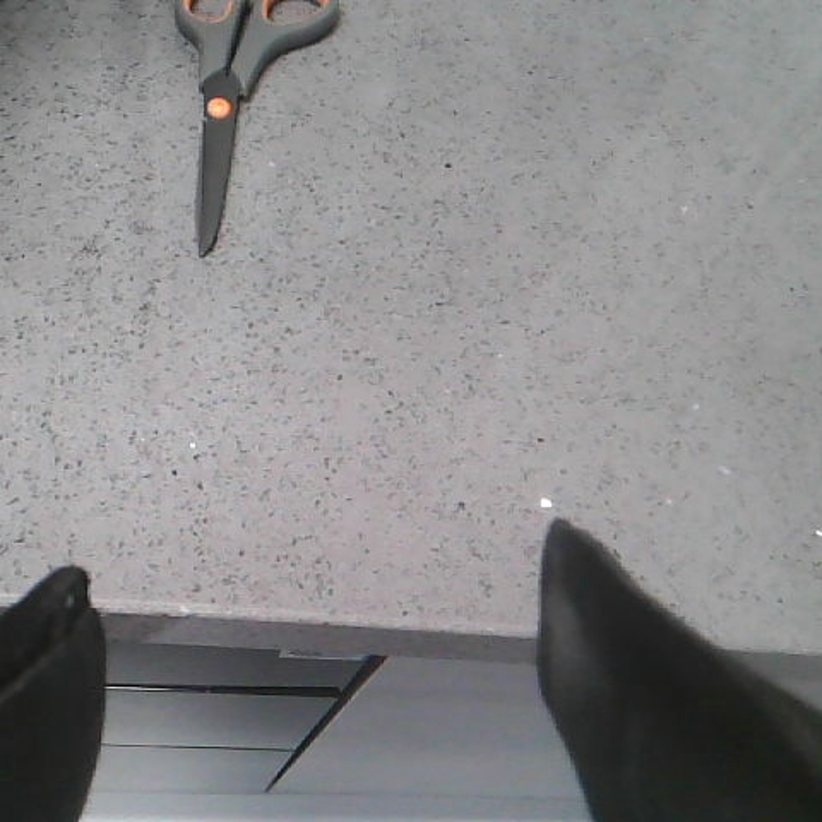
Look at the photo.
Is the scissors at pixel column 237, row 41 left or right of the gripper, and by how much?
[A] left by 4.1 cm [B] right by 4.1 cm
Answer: A
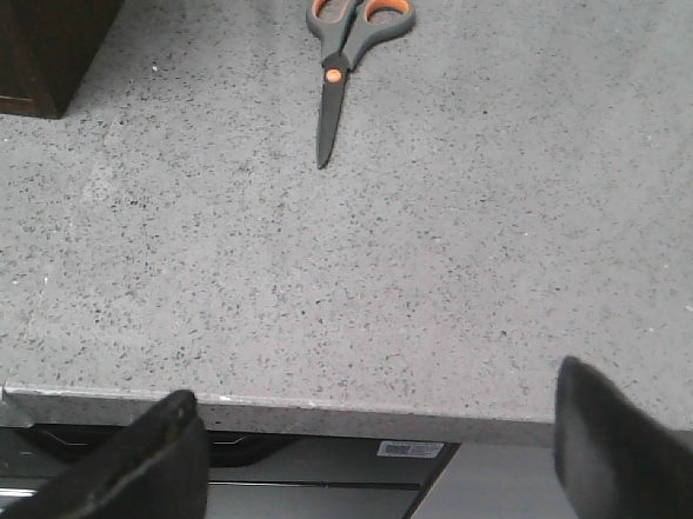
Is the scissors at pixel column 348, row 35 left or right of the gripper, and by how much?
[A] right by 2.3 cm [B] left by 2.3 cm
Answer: B
